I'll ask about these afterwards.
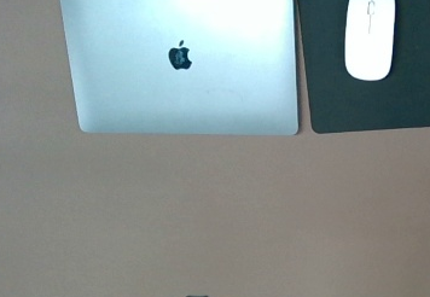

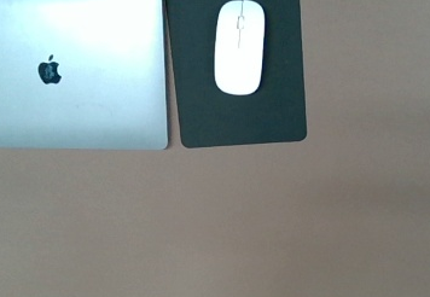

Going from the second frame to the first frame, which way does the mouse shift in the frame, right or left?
Right
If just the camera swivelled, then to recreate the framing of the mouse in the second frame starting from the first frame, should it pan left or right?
Right
